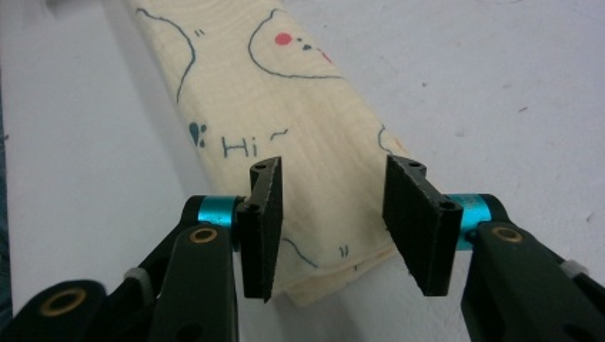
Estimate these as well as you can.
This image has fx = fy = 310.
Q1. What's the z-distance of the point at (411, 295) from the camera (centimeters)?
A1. About 10.5 cm.

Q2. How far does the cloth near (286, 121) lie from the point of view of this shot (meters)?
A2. The camera is 0.117 m from the cloth near (286, 121).

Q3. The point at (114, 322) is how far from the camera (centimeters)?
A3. Roughly 5.3 cm.

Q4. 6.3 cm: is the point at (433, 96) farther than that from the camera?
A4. Yes.

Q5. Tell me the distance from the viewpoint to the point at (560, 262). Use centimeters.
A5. Around 5.9 cm.

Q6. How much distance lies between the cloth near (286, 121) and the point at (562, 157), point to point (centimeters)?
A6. Close to 11.4 cm.

